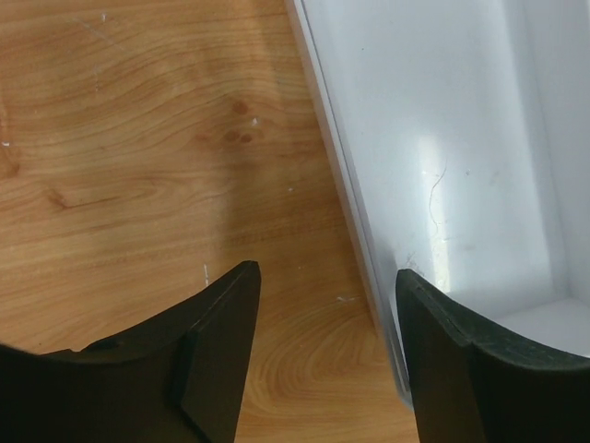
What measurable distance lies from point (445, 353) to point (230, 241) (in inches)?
3.85

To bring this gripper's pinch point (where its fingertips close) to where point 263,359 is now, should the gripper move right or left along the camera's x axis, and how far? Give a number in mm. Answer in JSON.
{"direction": "left", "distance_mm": 25}

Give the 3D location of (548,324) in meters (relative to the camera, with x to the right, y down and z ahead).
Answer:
(0.104, 0.042, 0.154)

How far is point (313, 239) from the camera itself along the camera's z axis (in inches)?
6.21

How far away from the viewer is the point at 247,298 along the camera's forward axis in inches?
5.19

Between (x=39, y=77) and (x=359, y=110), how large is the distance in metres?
0.12

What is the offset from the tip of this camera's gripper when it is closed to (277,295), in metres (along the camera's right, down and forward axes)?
(-0.019, 0.010, 0.014)

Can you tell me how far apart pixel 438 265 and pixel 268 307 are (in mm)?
70

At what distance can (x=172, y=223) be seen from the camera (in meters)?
0.16

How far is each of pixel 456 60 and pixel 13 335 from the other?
0.20 m

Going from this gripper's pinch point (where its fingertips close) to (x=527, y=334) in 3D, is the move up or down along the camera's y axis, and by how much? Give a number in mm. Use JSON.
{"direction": "down", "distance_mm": 26}

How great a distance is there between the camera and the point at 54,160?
156 mm

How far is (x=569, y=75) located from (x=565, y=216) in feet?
0.18

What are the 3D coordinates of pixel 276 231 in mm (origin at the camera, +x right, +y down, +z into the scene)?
(-7, 4, 158)

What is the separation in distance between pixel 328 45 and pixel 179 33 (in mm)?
54

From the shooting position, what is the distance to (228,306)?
0.11m

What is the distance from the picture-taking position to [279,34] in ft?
0.47

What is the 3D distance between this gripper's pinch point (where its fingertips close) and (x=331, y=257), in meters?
0.01

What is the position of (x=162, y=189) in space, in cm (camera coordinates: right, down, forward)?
(-5.0, -1.2, 15.6)

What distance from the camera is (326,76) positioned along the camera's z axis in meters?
0.14

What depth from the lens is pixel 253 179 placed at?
0.507 feet

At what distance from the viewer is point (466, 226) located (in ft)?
0.49
